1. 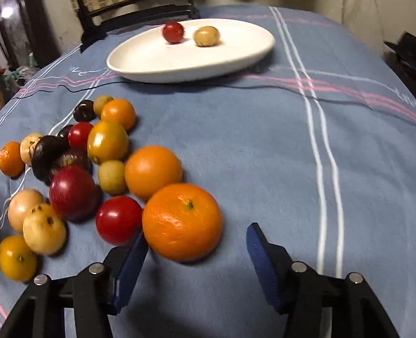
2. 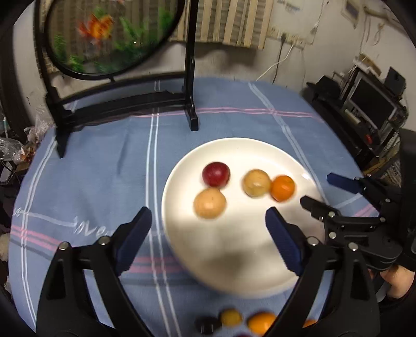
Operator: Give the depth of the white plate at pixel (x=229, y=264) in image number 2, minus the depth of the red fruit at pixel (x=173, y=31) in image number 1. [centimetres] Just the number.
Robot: -12.4
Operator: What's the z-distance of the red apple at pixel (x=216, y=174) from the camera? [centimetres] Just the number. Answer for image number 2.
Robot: 22.3
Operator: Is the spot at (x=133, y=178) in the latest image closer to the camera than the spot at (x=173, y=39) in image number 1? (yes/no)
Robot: Yes.
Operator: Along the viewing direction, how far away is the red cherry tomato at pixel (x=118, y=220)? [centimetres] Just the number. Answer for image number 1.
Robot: 10.9
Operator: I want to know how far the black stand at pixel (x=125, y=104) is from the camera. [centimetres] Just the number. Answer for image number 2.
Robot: 31.2
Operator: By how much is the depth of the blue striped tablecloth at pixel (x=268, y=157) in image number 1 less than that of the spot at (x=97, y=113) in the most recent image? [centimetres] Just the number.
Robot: 14.7
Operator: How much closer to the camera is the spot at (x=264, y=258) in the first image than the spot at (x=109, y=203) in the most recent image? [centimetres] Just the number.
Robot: 12.8
